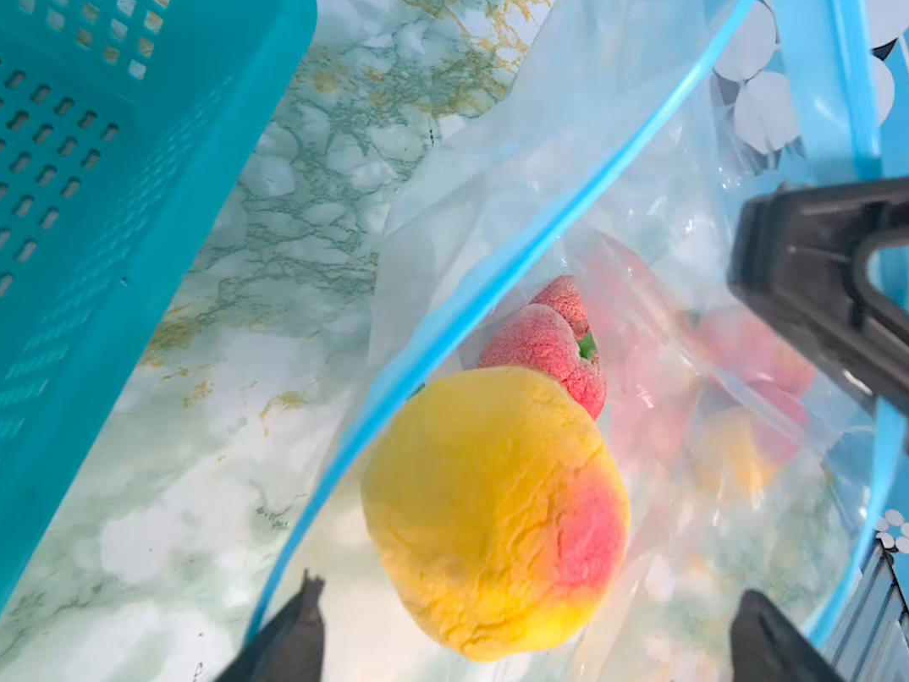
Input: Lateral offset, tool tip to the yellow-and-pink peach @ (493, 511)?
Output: 0.2 inches left
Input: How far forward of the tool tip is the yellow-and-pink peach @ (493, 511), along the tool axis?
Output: 1.5 inches
